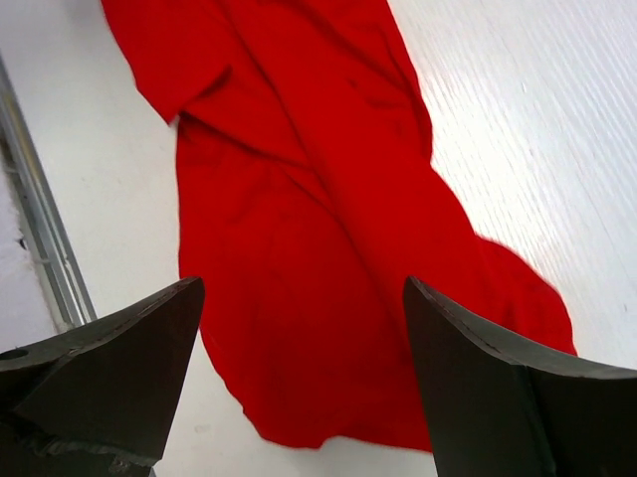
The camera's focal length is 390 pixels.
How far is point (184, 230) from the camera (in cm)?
29.2
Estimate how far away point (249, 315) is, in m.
0.283
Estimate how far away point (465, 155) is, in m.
0.268
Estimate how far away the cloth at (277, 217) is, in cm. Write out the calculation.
Actual size ≈ 20.6 cm
Edge pixels: (182, 273), (431, 128)
Size in the image = √((431 - 182)² + (273 - 128)²) = 288 px
Distance = focal length · actual size / size in the image = 390 · 20.6 / 288 = 27.9 cm
